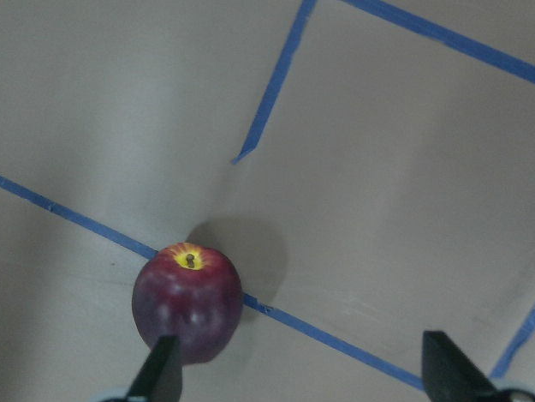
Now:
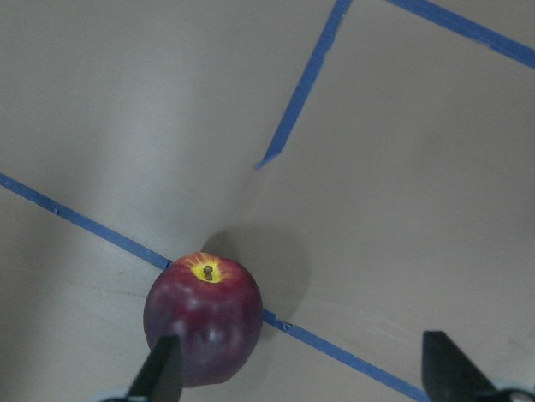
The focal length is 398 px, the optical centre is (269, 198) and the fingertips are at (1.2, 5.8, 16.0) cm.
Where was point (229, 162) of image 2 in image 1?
[208, 158]
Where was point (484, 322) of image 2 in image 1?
[450, 301]
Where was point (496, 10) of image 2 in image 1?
[448, 9]
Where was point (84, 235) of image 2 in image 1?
[77, 230]
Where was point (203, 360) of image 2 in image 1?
[186, 340]
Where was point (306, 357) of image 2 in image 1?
[286, 337]
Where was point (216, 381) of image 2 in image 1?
[202, 360]
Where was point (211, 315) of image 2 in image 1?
[192, 299]
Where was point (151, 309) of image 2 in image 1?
[138, 295]
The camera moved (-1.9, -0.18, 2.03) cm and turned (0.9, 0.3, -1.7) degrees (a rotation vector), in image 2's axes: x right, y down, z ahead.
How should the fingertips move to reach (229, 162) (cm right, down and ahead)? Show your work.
Same point in image 1: (208, 158)
Lens distortion: small
Corrected for the turn = (208, 158) rotated by (-0.9, -0.3, 1.7) degrees = (207, 162)
Disparity in x = 207 - 229 = -22 px
Pixels from centre = 207 - 269 = -62 px
Depth = (focal length * move right - pixels from centre * move ahead) / disparity = (398 * (-1.9) - (-62) * 2.03) / (-22) = (-756.2 - (-125.86)) / (-22) = -630.34 / (-22) = 28.7 cm
Right of the camera = (x - centre x) * depth / focal length = (229 - 269) * 28.7 / 398 = -2.9 cm
Down from the camera = (y - centre y) * depth / focal length = (162 - 198) * 28.7 / 398 = -2.6 cm
Offset = (right, down, depth) - fingertips = (-2.9, -2.6, 28.7) - (1.2, 5.8, 16.0) = (-4.1, -8.4, 12.7) cm
Would closing now pinch that exact spot? no
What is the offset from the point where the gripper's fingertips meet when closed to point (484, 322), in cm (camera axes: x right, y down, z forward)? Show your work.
Same point in image 1: (450, 301)
Lens distortion: small
Corrected for the turn = (450, 301) rotated by (-0.9, -0.3, 1.7) degrees = (445, 313)
Disparity in x = 445 - 484 = -39 px
Pixels from centre = 445 - 269 = 176 px
Depth = (focal length * move right - pixels from centre * move ahead) / disparity = (398 * (-1.9) - 176 * 2.03) / (-39) = (-756.2 - 357.28) / (-39) = -1113.48 / (-39) = 28.6 cm
Right of the camera = (x - centre x) * depth / focal length = (484 - 269) * 28.6 / 398 = 15.4 cm
Down from the camera = (y - centre y) * depth / focal length = (322 - 198) * 28.6 / 398 = 8.9 cm
Offset = (right, down, depth) - fingertips = (15.4, 8.9, 28.6) - (1.2, 5.8, 16.0) = (14.2, 3.1, 12.6) cm
Would closing now pinch that exact spot? no
